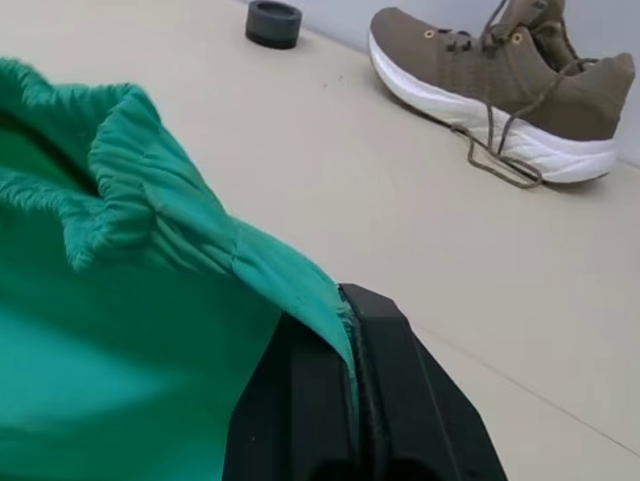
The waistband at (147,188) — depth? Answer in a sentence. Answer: It's roughly 7.1 cm from the lens.
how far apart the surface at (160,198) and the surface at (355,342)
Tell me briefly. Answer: Around 3.4 cm.
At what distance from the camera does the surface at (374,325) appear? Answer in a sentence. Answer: It's about 7.4 cm away.
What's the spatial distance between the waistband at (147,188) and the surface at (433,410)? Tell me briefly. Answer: Somewhere around 4.8 cm.
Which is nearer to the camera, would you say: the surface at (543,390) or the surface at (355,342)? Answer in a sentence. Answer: The surface at (355,342) is closer.
